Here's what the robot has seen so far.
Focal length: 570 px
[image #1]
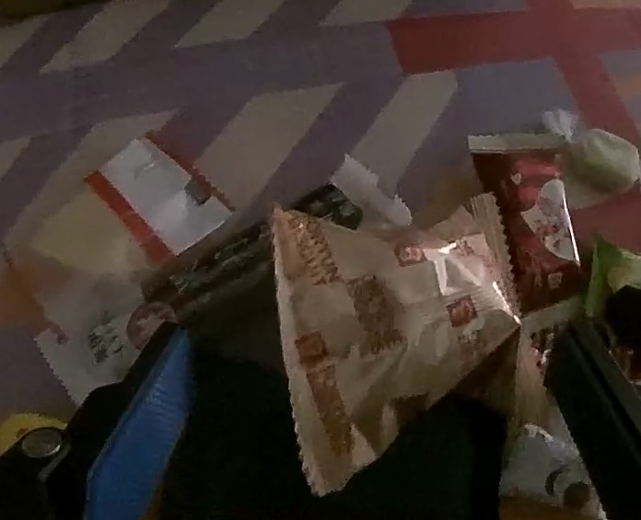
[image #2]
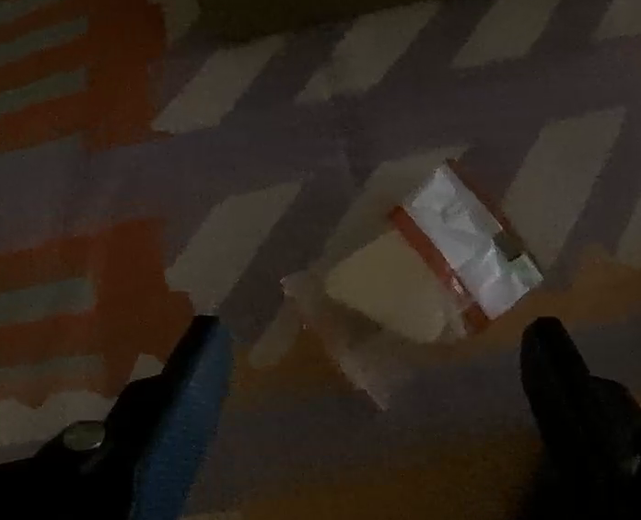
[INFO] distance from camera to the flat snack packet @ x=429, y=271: 14.6 centimetres
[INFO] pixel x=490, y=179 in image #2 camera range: 15.9 centimetres
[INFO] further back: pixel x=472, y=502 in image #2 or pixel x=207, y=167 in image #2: pixel x=207, y=167 in image #2
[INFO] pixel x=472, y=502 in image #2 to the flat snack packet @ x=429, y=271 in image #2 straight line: 6.5 centimetres
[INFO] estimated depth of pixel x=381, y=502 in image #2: 14.4 centimetres
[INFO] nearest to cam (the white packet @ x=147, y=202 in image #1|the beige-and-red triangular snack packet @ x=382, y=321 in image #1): the beige-and-red triangular snack packet
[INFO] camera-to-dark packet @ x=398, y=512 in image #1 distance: 14.3 centimetres
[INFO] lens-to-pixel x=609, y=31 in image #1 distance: 21.4 centimetres
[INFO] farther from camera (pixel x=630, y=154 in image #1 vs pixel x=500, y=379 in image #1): pixel x=630, y=154 in image #1
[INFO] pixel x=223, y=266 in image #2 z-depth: 16.2 centimetres
